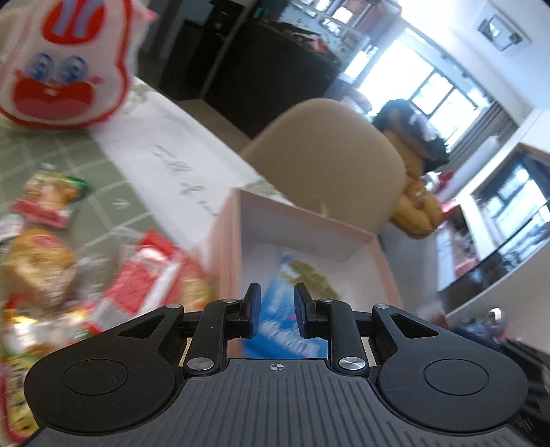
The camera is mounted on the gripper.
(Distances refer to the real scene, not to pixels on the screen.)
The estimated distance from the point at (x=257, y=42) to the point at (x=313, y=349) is 7 ft.
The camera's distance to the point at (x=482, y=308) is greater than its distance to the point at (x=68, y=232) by 4 ft.
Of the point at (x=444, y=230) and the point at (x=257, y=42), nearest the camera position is the point at (x=257, y=42).
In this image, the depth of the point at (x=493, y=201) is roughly 8 ft.
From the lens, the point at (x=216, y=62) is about 6 ft away.
